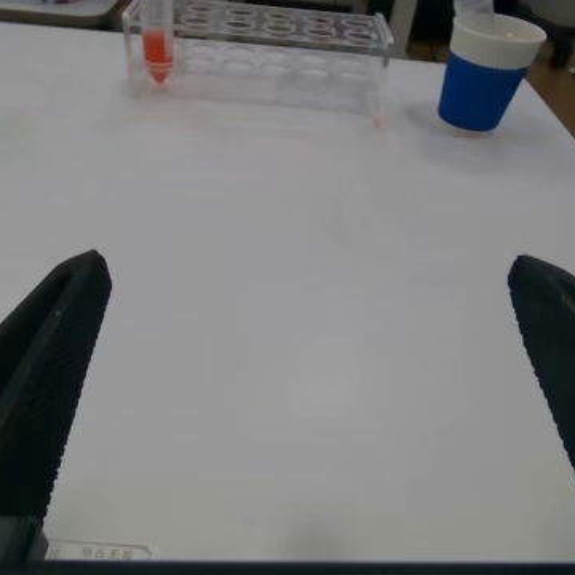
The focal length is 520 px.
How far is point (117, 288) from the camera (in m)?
0.312
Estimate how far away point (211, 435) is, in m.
0.249
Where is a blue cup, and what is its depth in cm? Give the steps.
Position in the image: (495, 40)
Endpoints: (447, 66), (521, 79)
Span in the image = sqrt((521 - 447)^2 + (79 - 66)^2) = 75 px
Physical span: about 6.4 cm
Distance from the camera = focal length * physical span / span in the image = 520 * 6.4 / 75 = 44.4 cm
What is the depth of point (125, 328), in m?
0.291
